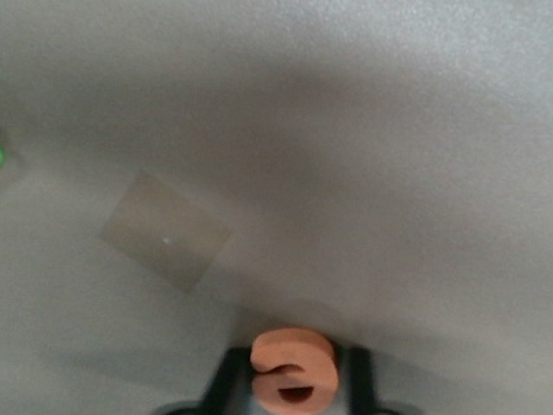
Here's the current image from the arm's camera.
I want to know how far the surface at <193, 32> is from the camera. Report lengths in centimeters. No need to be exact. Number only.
13
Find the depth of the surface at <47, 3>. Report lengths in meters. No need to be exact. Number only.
0.13
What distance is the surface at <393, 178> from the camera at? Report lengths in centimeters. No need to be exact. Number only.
14
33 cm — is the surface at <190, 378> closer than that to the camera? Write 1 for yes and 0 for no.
1
